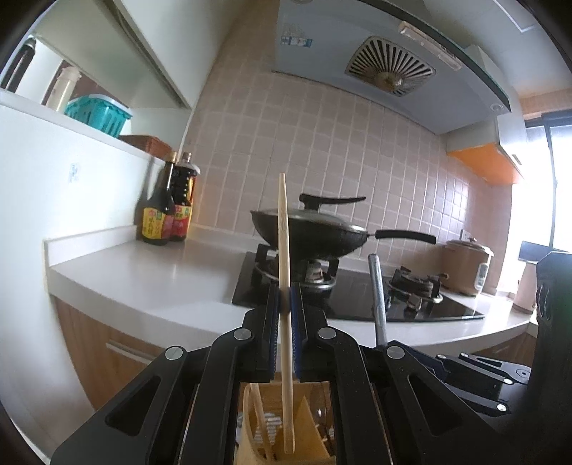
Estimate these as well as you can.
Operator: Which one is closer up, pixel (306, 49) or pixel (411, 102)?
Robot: pixel (306, 49)
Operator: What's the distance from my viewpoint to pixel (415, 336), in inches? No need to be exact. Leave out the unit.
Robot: 12
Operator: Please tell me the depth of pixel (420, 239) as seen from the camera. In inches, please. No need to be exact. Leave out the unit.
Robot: 19
